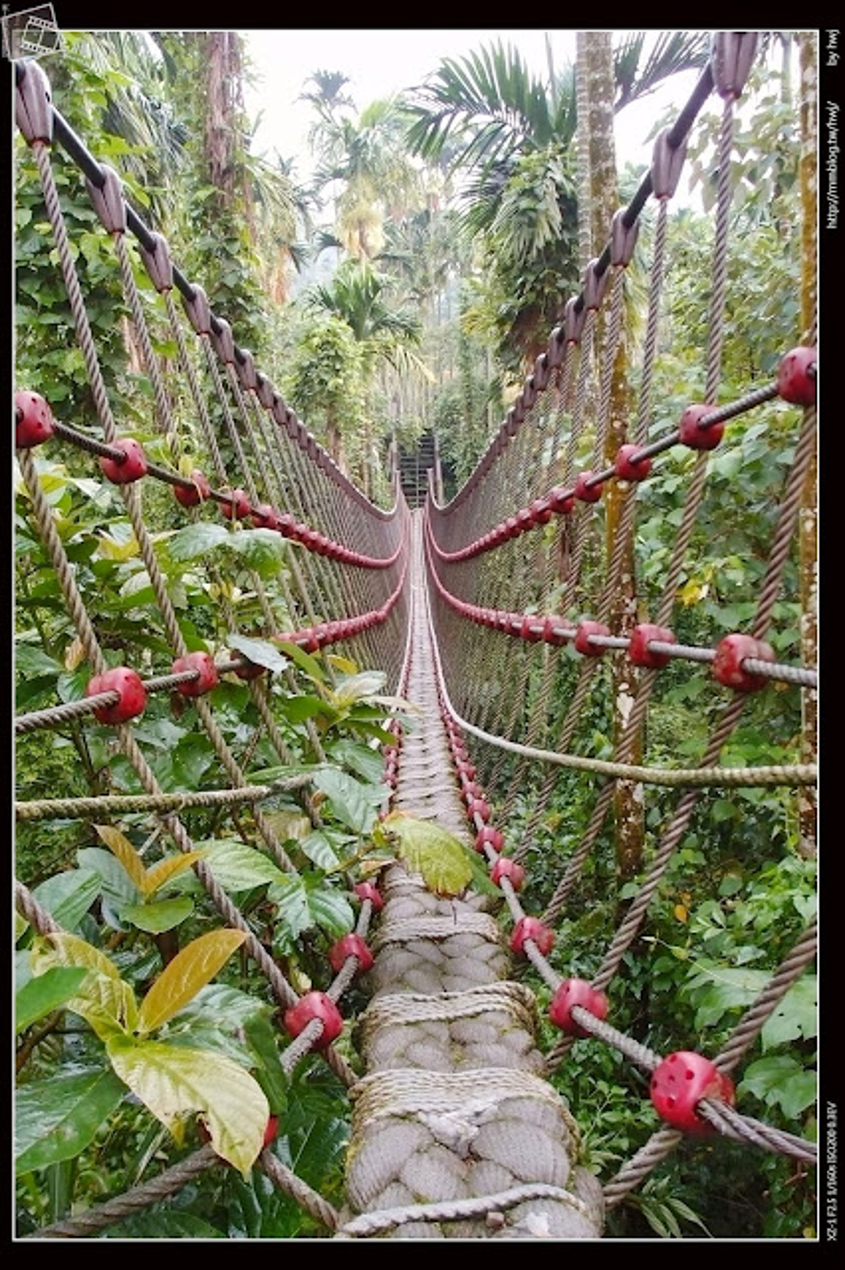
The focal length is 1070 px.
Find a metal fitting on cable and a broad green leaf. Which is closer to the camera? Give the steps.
Metal fitting on cable: at (34, 104), depth ≈ 149.6 cm
Broad green leaf: at (197, 1092), depth ≈ 127.9 cm
Comparison: 127.9 < 149.6
Closer to the camera: broad green leaf
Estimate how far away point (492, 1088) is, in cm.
179.6
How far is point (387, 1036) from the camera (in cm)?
196.9
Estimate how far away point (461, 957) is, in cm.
224.3
